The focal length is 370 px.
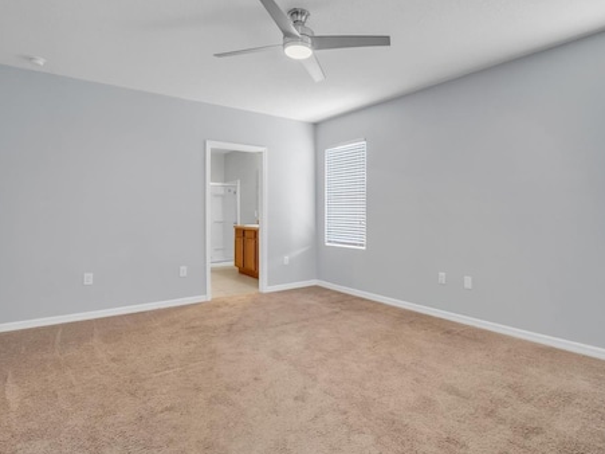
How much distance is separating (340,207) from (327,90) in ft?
5.95

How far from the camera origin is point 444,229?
3964 millimetres

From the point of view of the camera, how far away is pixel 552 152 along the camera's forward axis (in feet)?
9.91

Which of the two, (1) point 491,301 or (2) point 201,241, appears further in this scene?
(2) point 201,241

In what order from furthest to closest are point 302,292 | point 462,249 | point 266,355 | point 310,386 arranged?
1. point 302,292
2. point 462,249
3. point 266,355
4. point 310,386

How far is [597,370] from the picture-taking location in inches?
101

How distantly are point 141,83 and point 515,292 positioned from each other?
14.6 ft

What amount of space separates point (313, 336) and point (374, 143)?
2644 mm

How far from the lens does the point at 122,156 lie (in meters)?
4.51

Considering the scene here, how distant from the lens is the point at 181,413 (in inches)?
90.0

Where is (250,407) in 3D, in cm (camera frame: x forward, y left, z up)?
(230, 30, -107)

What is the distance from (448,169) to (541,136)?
983 mm

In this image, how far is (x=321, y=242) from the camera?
5.92 m

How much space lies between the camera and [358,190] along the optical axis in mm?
5156

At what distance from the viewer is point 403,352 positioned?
3.06 metres

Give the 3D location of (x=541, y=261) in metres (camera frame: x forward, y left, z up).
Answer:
(3.13, -2.14, -0.30)

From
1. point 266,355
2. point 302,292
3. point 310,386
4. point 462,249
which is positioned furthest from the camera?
point 302,292

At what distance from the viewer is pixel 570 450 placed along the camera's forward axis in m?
1.72

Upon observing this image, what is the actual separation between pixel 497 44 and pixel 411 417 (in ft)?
9.73

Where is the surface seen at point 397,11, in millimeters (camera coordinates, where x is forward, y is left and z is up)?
(2562, -684, 1525)

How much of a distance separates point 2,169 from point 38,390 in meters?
2.37

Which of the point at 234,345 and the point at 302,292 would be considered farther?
the point at 302,292

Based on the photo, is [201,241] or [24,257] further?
[201,241]
